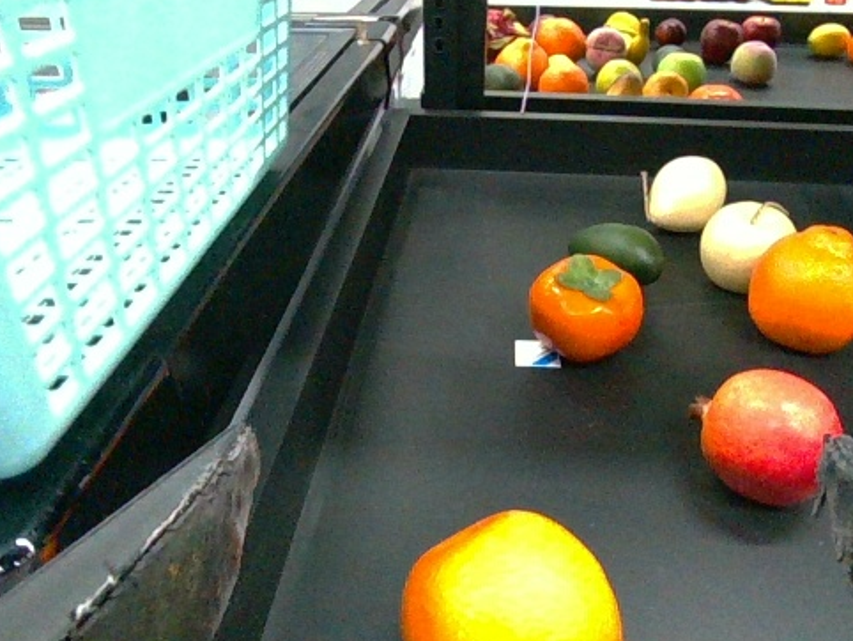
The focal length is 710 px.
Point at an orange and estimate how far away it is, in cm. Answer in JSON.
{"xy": [514, 608], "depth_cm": 29.0}
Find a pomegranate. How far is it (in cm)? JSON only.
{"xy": [768, 436], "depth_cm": 40.9}
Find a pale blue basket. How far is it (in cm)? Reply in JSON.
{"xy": [85, 137], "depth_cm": 23.2}
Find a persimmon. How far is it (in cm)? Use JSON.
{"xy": [584, 307], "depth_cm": 54.7}
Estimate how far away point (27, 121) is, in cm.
19.7
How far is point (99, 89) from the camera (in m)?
0.238
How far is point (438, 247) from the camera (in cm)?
74.9
